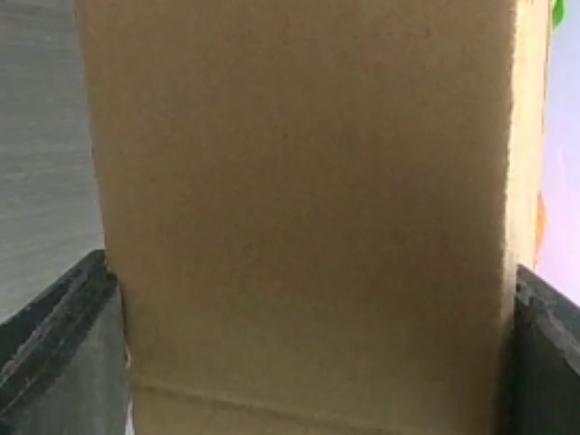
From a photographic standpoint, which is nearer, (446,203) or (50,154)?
(446,203)

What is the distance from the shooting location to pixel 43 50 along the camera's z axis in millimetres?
282

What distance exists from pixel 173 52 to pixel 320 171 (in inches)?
1.01

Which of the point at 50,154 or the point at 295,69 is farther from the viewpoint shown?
the point at 50,154

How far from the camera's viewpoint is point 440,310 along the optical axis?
0.380 ft

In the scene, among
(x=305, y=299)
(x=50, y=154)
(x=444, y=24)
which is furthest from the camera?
(x=50, y=154)

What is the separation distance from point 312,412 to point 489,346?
3.0 cm

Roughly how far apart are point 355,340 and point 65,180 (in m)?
0.224

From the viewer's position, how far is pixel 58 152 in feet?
1.020

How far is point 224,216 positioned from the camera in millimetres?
120

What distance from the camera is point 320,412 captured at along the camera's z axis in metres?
0.129

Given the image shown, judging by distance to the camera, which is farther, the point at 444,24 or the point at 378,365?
the point at 378,365

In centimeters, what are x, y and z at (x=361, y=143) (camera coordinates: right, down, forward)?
(1.0, -1.0, 11.0)

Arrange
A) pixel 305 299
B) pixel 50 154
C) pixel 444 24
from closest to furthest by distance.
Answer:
1. pixel 444 24
2. pixel 305 299
3. pixel 50 154

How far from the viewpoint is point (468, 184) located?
10.8cm

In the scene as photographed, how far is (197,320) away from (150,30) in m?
0.044

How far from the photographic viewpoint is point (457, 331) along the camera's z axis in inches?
4.57

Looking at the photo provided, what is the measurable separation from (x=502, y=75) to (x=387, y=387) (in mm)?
49

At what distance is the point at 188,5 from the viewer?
4.33 inches

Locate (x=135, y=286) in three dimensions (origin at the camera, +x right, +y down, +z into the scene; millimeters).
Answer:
(-22, 10, 123)

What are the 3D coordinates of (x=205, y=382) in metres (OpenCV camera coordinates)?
(-0.013, 0.026, 0.133)

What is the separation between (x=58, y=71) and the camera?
29.3 cm
